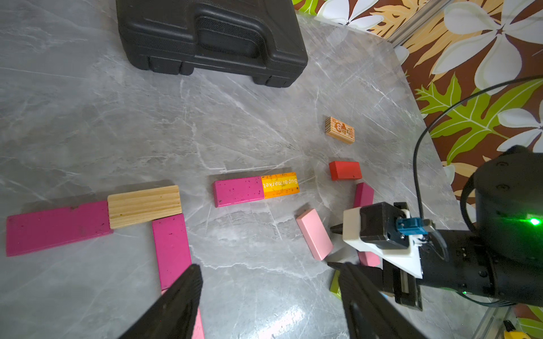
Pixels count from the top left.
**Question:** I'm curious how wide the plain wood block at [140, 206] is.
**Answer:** Maybe 2.9cm.

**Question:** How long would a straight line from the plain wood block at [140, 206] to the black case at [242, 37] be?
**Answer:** Roughly 23.1cm in a straight line.

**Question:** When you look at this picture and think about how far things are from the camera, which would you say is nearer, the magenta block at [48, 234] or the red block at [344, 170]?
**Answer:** The magenta block is closer.

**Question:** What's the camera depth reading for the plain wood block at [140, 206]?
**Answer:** Close to 18.3cm.

